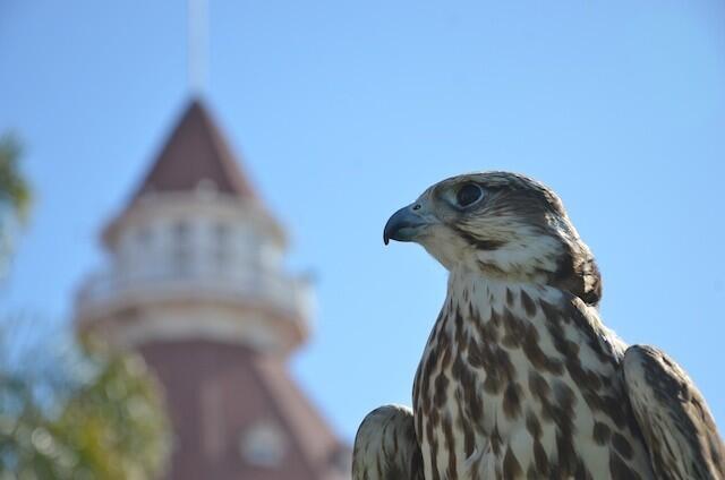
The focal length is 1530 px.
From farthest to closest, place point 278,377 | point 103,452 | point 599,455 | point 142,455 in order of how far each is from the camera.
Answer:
point 278,377, point 142,455, point 103,452, point 599,455

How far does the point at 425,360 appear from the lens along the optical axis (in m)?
3.37

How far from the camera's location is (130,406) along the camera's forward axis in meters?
15.9

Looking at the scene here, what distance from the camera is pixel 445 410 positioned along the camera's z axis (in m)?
3.25

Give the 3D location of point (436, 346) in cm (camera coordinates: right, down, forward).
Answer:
(16, 23, 335)

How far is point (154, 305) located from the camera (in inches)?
1533

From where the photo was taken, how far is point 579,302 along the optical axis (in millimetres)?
3291

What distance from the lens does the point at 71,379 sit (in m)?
15.3

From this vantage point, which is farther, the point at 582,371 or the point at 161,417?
the point at 161,417

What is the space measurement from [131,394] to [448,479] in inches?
519

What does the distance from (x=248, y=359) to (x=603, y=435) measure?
1435 inches

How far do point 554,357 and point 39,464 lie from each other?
34.1 feet

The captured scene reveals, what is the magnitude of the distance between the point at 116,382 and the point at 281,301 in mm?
23568

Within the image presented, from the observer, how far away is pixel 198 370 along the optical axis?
1535 inches

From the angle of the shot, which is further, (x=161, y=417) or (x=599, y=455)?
(x=161, y=417)

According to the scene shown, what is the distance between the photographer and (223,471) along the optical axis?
37656mm

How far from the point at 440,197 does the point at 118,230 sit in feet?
125

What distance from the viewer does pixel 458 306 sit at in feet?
11.0

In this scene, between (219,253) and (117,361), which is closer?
(117,361)

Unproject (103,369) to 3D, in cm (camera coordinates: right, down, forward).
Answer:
(-268, 134, 1588)

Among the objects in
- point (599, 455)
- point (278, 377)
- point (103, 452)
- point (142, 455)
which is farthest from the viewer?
point (278, 377)

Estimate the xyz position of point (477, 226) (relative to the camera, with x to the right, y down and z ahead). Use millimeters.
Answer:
(258, -29, 3443)

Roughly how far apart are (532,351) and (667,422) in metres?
0.31
